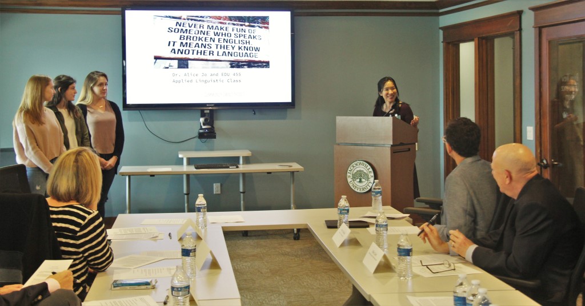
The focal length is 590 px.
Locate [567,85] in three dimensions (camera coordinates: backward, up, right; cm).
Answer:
(-496, 57, 232)

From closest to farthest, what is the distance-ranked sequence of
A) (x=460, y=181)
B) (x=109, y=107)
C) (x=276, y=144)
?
(x=460, y=181) < (x=109, y=107) < (x=276, y=144)

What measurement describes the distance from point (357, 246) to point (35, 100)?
302 cm

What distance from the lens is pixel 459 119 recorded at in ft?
10.1

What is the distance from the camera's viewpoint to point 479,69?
616 cm

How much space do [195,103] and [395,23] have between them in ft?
8.14

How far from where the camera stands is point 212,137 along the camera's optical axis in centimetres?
637

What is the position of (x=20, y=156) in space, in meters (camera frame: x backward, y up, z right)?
(-4.59, -0.02, -2.13)

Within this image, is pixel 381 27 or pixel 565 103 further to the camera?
pixel 381 27

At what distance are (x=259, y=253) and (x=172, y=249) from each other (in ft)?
8.78

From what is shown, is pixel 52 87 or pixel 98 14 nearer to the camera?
pixel 52 87

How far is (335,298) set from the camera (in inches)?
164

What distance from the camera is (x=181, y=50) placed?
247 inches

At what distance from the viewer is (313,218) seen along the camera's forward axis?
3605 millimetres

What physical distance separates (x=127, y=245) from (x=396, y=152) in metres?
2.18

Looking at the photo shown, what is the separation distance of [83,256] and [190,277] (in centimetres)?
46

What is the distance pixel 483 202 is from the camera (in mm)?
2859

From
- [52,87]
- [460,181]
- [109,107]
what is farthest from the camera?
[109,107]

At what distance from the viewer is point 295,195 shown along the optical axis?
6.48 m

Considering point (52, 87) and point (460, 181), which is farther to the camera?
point (52, 87)

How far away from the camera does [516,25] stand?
551 centimetres

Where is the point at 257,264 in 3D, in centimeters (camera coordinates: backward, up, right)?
(-508, -97, -30)

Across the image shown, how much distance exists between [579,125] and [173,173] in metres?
3.62
